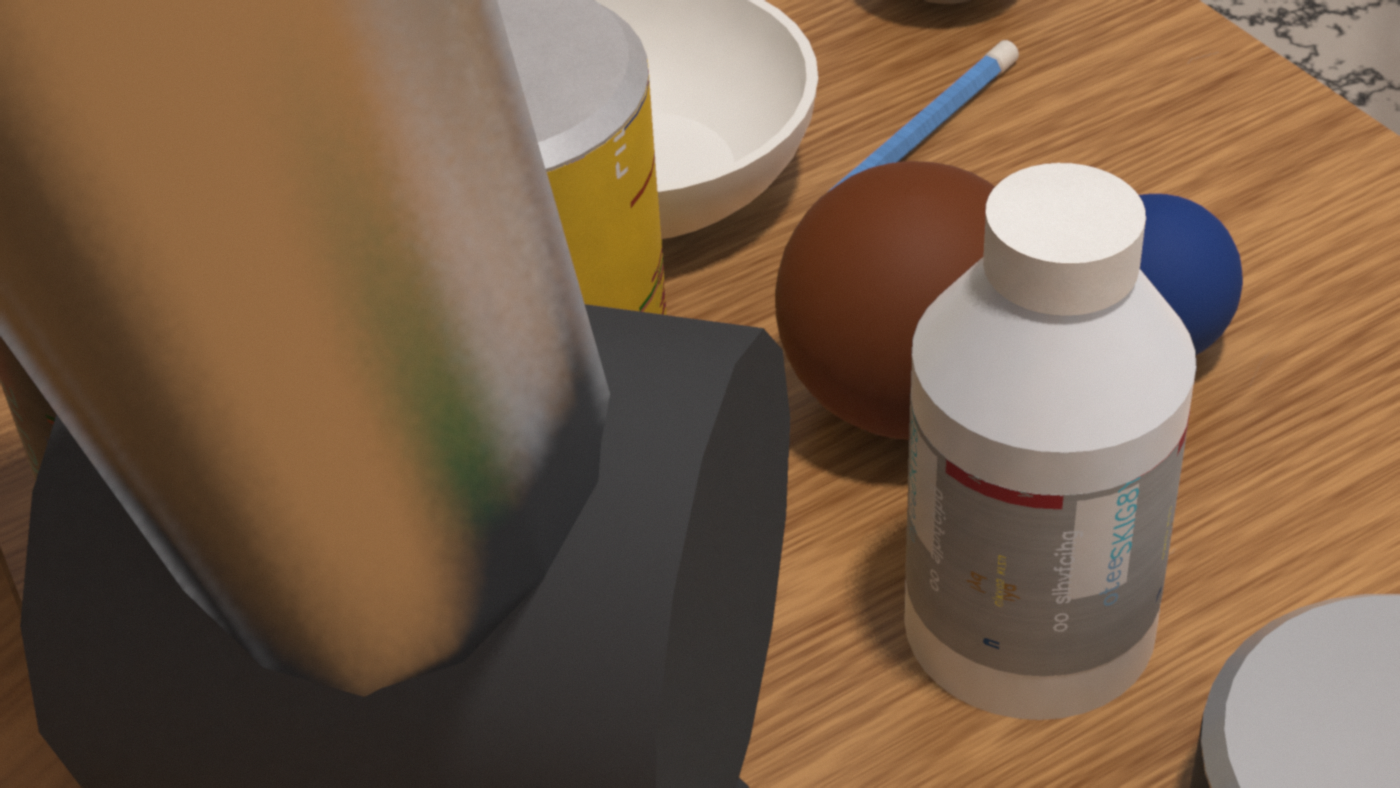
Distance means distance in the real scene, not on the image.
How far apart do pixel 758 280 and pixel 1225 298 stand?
0.408 ft

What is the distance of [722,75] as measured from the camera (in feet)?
2.109

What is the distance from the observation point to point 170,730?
1.049 feet

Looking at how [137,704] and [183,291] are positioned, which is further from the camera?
[137,704]

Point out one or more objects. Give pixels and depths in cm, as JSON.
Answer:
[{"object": "bottle", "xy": [1045, 453], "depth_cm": 43.2}]

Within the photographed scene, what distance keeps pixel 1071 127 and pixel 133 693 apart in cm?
39.1

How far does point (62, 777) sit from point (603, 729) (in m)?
0.126

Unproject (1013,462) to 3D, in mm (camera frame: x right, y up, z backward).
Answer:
(61, -13, -436)

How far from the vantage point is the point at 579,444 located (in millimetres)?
292

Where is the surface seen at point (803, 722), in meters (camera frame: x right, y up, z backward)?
(0.023, -0.072, -0.491)

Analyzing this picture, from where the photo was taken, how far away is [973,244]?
510 millimetres

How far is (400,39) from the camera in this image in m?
0.213

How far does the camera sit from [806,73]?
60.4 cm

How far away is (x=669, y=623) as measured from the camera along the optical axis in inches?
11.67

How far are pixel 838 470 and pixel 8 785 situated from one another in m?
0.235

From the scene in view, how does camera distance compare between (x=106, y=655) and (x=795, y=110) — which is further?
(x=795, y=110)

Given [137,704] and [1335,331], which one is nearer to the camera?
[137,704]

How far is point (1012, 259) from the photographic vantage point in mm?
422
